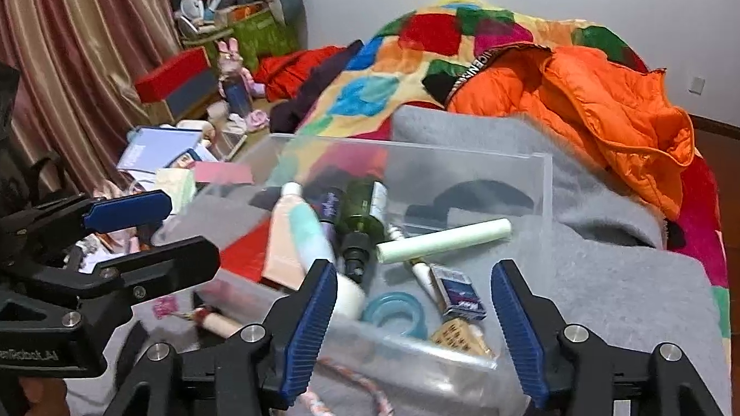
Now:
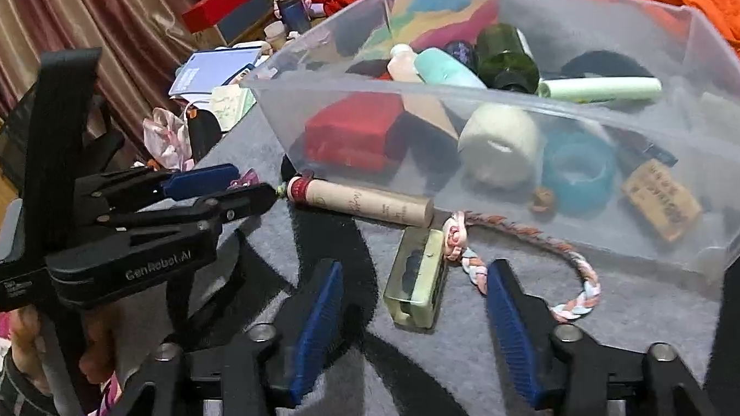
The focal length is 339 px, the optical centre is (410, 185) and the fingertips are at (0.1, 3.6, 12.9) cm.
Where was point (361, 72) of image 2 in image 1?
[259, 205]
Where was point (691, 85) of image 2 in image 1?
[536, 227]
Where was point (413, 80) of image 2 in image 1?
[284, 233]
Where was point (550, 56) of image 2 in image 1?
[425, 188]
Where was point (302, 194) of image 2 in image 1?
[201, 322]
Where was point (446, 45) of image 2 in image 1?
[322, 190]
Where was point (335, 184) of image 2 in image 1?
[226, 318]
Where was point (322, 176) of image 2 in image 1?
[218, 309]
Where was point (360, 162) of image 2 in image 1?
[241, 302]
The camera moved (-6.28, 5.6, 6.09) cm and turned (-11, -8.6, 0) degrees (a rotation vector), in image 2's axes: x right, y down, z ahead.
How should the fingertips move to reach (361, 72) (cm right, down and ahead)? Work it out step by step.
Match in image 1: (259, 205)
Lens distortion: too large to triangulate
Estimated depth ≈ 25.8 cm
Right of the camera ≈ -3.9 cm
Down from the camera ≈ -9.0 cm
From the fingertips = (right, down, depth) - fingertips = (-3.9, -9.0, 25.8) - (0.1, 3.6, 12.9) = (-4.0, -12.6, 12.9) cm
Would closing now pinch that exact spot? no
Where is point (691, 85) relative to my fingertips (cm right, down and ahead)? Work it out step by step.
Match in image 1: (536, 227)
Lens distortion: too large to triangulate
Estimated depth ≈ 16.6 cm
Right of the camera ≈ 19.4 cm
Down from the camera ≈ -6.9 cm
From the fingertips = (right, down, depth) - fingertips = (19.4, -6.9, 16.6) - (0.1, 3.6, 12.9) = (19.3, -10.5, 3.7) cm
Would closing now pinch that exact spot? no
